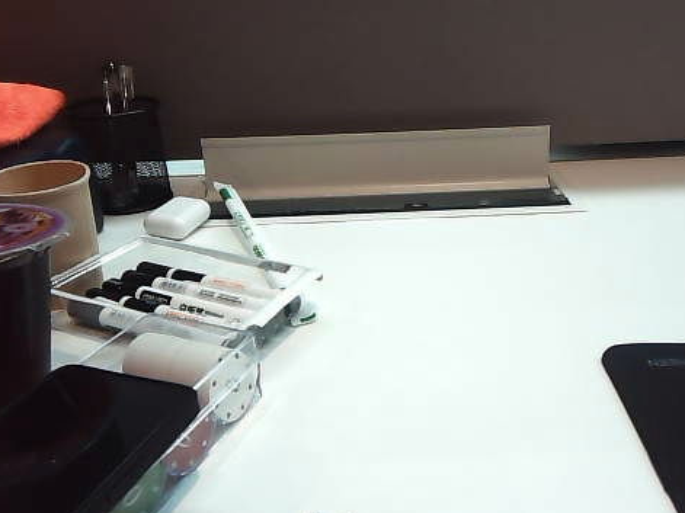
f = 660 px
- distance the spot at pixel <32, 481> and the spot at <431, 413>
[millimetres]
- 195 millimeters
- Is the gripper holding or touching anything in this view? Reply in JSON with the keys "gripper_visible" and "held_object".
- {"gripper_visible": false, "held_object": null}
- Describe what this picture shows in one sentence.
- A white desk has a clear plastic box with markers on top, a brown cup, a dark cup with a patterned lid, a small white case and a black mesh pen holder on its left side, with an open flap along the back and a black object at the right edge.
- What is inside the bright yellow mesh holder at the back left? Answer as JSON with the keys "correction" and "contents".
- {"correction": "The mesh holder is black, not bright yellow.", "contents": "a few pens or similar thin items"}
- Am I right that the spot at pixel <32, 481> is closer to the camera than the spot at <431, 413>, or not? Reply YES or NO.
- YES
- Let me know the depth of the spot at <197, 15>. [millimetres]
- 671 millimeters
